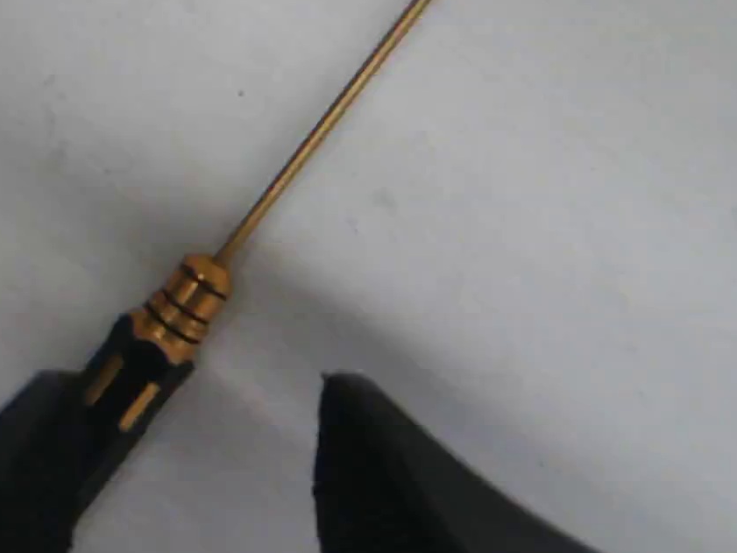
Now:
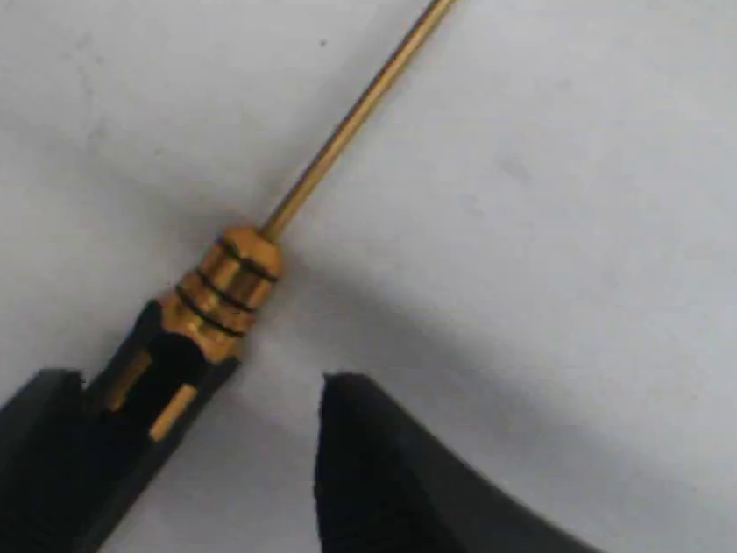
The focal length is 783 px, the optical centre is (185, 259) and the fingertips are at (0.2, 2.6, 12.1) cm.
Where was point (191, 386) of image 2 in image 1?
[155, 384]
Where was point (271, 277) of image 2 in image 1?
[222, 295]
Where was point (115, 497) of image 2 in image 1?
[88, 479]
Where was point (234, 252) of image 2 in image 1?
[193, 275]
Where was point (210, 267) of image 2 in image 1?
[173, 287]
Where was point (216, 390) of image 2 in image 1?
[176, 387]
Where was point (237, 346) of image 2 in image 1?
[192, 352]
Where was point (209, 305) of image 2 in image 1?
[171, 317]
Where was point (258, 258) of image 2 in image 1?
[213, 279]
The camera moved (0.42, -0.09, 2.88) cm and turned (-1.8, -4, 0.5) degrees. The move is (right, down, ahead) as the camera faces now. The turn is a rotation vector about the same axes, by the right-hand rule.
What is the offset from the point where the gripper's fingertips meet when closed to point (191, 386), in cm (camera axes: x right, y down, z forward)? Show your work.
Match in image 1: (155, 384)
Lens distortion: small
Corrected for the turn = (155, 384) rotated by (1.8, 4, -0.5) degrees = (211, 359)
Disparity in y = 359 - 386 = -27 px
Pixels from centre = 359 - 259 = 100 px
Depth = (focal length * move down - pixels from centre * move ahead) / disparity = (783 * (-0.09) - 100 * 2.88) / (-27) = (-70.47 - 288) / (-27) = -358.47 / (-27) = 13.3 cm
Right of the camera = (x - centre x) * depth / focal length = (191 - 185) * 13.3 / 783 = 0.1 cm
Down from the camera = (y - centre y) * depth / focal length = (386 - 259) * 13.3 / 783 = 2.2 cm
From the fingertips = (right, down, depth) - fingertips = (0.1, 2.2, 13.3) - (0.2, 2.6, 12.1) = (-0.1, -0.4, 1.2) cm
Between the fingers? maybe
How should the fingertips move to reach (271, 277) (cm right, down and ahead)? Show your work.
Match in image 1: (222, 295)
Lens distortion: small
Corrected for the turn = (222, 295) rotated by (1.8, 4, -0.5) degrees = (277, 270)
Disparity in y = 270 - 277 = -7 px, too small to triangulate
Estimated depth ≈ 13.0 cm
Right of the camera = (x - centre x) * depth / focal length = (271 - 185) * 13.0 / 783 = 1.4 cm
Down from the camera = (y - centre y) * depth / focal length = (277 - 259) * 13.0 / 783 = 0.3 cm
From the fingertips = (right, down, depth) - fingertips = (1.4, 0.3, 13.0) - (0.2, 2.6, 12.1) = (1.2, -2.3, 0.9) cm
Between the fingers? no
